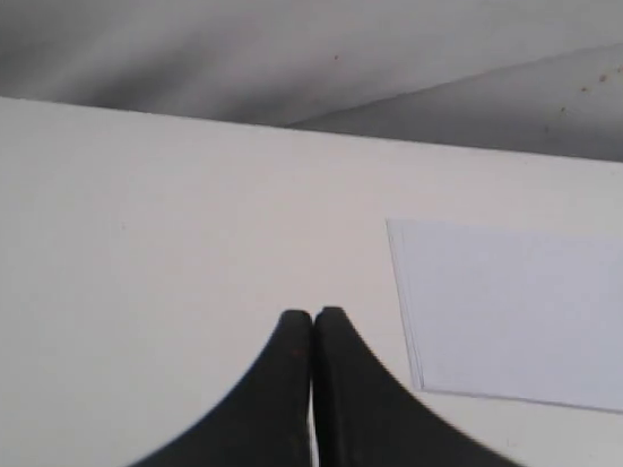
<question>So how much further back is pixel [464, 264] than pixel [536, 355], then, in cm?</question>
<answer>8.4 cm</answer>
<question>Compute the depth of pixel [266, 240] in camera coordinates. (in cm)</question>
<answer>49.1 cm</answer>
<question>In this image, is pixel [432, 437] over 15 cm away from the camera?</question>
<answer>No</answer>
<question>Is the camera closer to pixel [133, 349] than to pixel [485, 25]?</question>
<answer>Yes</answer>
